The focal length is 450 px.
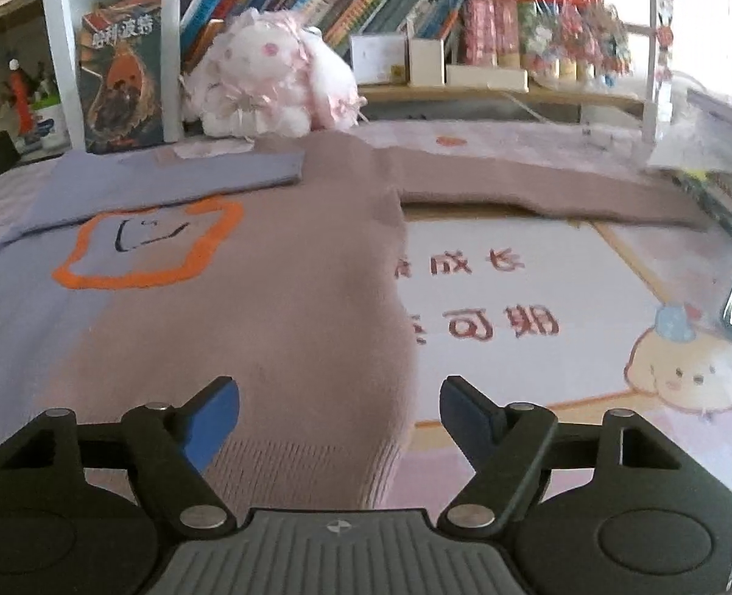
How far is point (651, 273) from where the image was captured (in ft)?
0.892

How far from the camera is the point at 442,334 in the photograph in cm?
23.5

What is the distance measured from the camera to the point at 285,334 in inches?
8.76

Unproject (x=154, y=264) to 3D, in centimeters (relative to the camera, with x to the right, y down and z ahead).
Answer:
(-14.3, -2.1, 28.6)

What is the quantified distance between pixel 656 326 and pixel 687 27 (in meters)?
0.650

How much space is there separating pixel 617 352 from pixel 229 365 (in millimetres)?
197

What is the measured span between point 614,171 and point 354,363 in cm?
40.2

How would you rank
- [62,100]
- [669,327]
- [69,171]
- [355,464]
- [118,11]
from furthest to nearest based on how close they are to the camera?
[62,100], [118,11], [69,171], [669,327], [355,464]

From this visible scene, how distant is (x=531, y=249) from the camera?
0.302 m

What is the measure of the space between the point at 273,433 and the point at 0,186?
685 mm

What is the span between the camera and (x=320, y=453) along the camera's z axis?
0.167 meters

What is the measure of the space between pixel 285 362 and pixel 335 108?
1.379 feet

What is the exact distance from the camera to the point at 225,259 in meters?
0.288

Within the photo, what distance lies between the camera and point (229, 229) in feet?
1.063

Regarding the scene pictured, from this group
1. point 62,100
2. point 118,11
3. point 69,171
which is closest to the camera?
point 69,171

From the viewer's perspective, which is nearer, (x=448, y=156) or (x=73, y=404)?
(x=73, y=404)

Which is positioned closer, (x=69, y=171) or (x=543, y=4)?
(x=69, y=171)

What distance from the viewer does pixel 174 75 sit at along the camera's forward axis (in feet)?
1.798

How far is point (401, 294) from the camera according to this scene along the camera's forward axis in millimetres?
265

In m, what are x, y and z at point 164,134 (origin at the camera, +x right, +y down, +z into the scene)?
(-0.279, -0.226, 0.561)

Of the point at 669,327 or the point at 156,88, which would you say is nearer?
the point at 669,327

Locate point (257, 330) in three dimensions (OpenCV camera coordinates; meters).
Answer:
(-0.055, 0.017, 0.225)

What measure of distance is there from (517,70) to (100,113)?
63.6 cm
